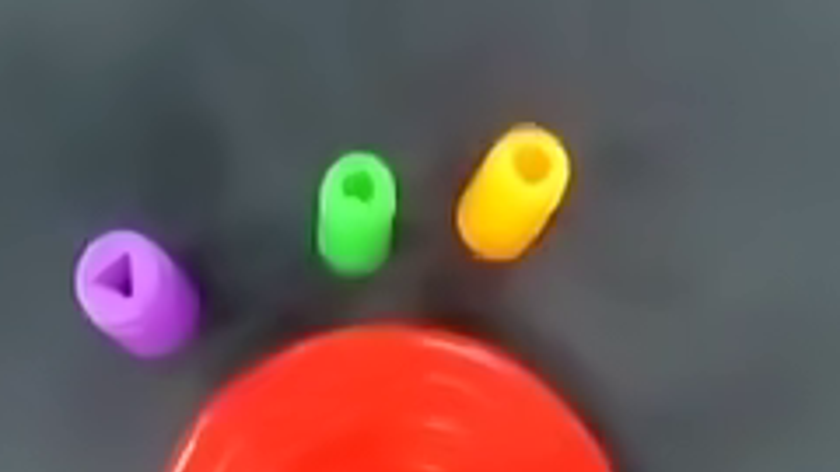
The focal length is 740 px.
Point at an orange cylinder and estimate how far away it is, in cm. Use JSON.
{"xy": [516, 190], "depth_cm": 24.0}
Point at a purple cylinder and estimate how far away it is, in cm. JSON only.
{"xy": [134, 295], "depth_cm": 21.1}
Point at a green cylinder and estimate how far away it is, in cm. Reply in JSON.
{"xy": [362, 183], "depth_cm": 23.6}
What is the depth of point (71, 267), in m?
0.258
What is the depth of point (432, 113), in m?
0.297
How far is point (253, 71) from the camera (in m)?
0.286
